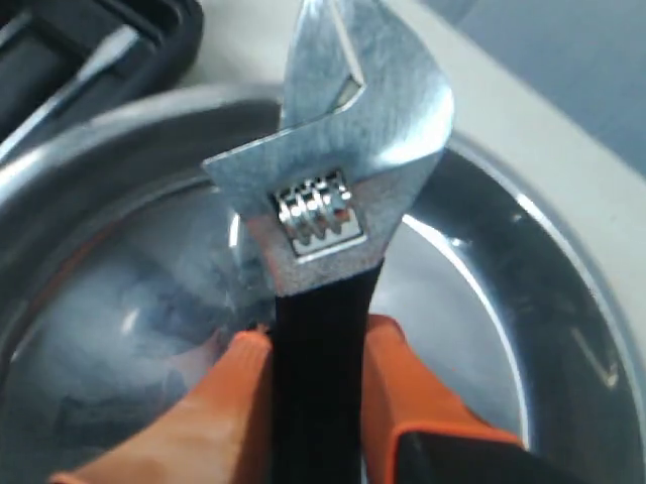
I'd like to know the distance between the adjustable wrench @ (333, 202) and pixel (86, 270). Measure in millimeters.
126 millimeters

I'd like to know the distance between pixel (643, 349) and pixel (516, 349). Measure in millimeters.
76 millimeters

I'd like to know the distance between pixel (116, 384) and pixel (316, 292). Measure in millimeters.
115 millimeters

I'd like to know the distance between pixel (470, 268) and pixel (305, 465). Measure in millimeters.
131 millimeters

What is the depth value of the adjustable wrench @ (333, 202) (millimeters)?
102 millimeters

